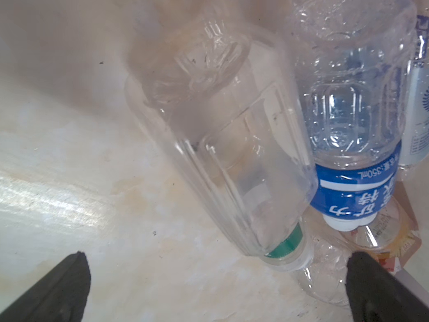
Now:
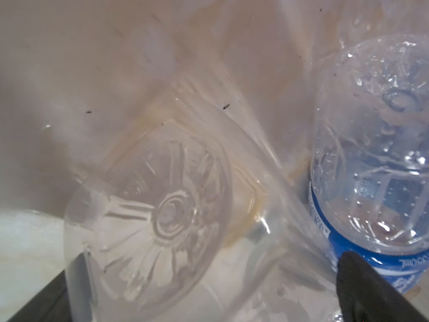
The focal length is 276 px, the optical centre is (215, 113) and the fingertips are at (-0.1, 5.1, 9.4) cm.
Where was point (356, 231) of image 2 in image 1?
[318, 149]
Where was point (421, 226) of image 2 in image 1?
[363, 134]
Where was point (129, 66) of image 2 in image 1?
[126, 28]
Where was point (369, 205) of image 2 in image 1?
[322, 122]
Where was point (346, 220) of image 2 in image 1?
[310, 142]
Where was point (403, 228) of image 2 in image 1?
[352, 138]
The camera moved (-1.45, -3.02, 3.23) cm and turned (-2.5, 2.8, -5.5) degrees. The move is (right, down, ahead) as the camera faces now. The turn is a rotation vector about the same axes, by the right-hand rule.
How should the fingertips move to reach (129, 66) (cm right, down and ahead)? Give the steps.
Same point in image 1: (126, 28)
Lens distortion: small, but non-square pixels can throw off triangulation
Depth ≈ 8.3 cm
Right of the camera = (x − centre x) × depth / focal length = (129 − 215) × 8.3 / 276 = -2.6 cm
Down from the camera = (y − centre y) × depth / focal length = (66 − 113) × 8.3 / 276 = -1.4 cm
From the fingertips = (right, down, depth) − fingertips = (-2.6, -1.4, 8.3) − (-0.1, 5.1, 9.4) = (-2.5, -6.5, -1.1) cm
Would the fingertips close on that exact spot? no
